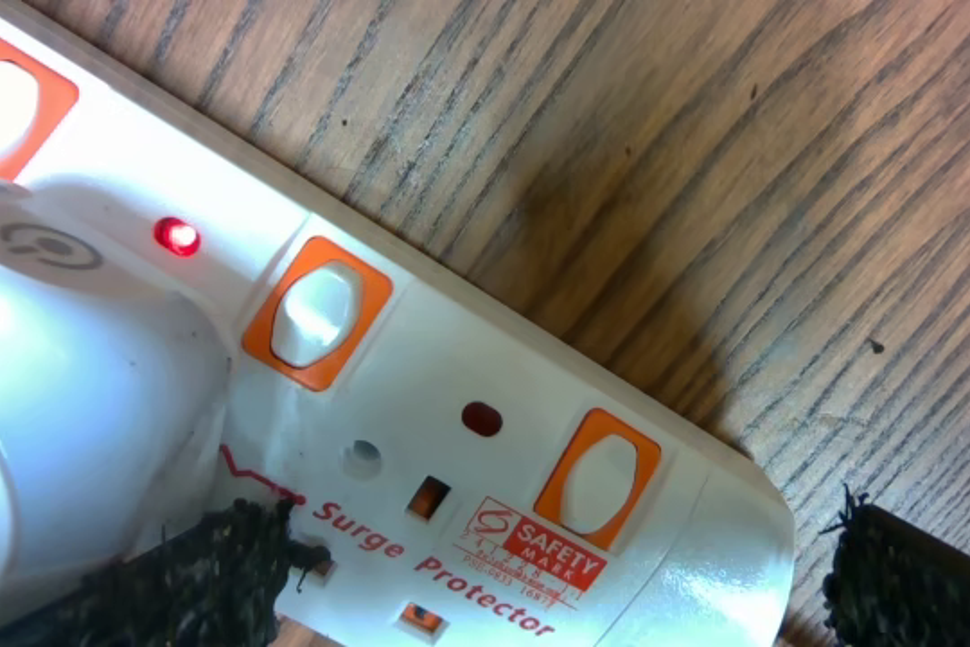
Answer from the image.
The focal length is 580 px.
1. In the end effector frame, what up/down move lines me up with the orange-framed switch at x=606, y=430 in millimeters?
up 11 millimeters
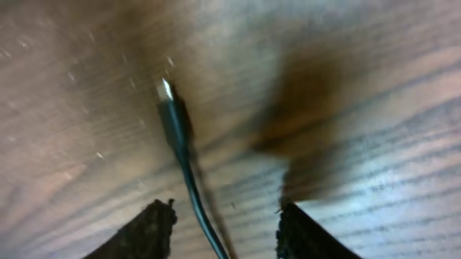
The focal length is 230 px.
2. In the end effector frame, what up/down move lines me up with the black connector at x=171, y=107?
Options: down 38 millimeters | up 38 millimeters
up 38 millimeters
